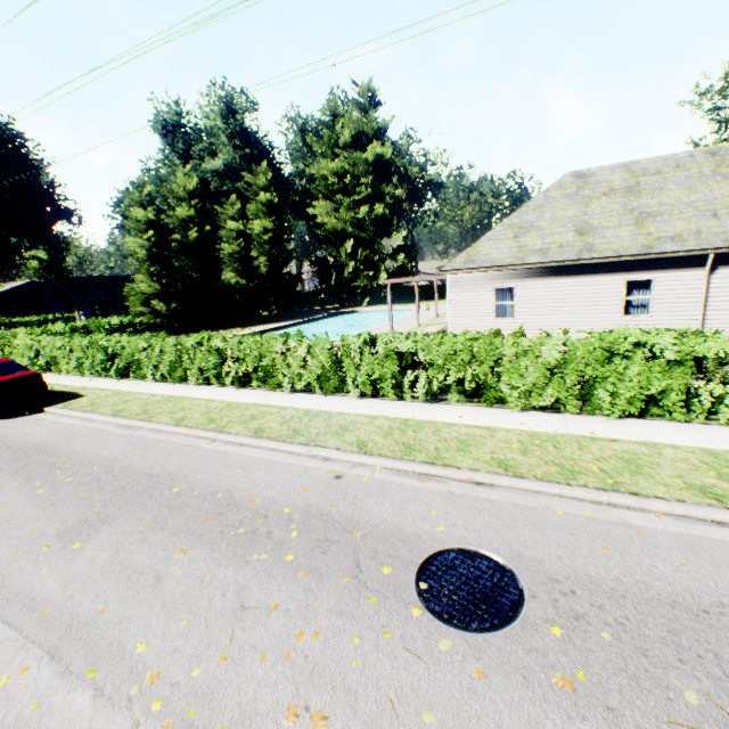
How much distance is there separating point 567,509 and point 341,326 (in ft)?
119

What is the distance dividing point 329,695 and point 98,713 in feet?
6.35

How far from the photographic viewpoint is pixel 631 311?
15055mm

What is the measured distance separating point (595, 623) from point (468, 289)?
15.3 metres

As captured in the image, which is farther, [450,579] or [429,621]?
[450,579]

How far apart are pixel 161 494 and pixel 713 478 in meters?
8.71

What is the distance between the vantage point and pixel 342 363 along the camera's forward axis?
33.4 ft

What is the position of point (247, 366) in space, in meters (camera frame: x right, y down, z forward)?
(-3.85, 0.06, 12.01)

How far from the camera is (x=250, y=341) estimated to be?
11.8 metres

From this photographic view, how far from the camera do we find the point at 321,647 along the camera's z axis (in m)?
3.44

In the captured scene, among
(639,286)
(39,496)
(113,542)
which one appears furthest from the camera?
(639,286)

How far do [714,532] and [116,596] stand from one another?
23.7 ft

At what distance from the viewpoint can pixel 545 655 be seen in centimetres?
321

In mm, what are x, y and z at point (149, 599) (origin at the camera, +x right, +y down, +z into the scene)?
(-2437, 2669, 4137)

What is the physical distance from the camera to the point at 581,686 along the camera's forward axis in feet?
9.71

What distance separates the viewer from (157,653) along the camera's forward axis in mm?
3512

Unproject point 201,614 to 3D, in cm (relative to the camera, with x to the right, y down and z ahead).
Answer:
(-175, 267, 390)

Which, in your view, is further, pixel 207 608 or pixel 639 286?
pixel 639 286

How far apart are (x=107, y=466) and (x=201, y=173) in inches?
1742

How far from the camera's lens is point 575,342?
7.98 meters

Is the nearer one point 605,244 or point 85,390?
point 85,390

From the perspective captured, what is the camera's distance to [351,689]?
307 cm

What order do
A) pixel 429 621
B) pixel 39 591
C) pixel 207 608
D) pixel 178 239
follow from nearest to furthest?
pixel 429 621, pixel 207 608, pixel 39 591, pixel 178 239
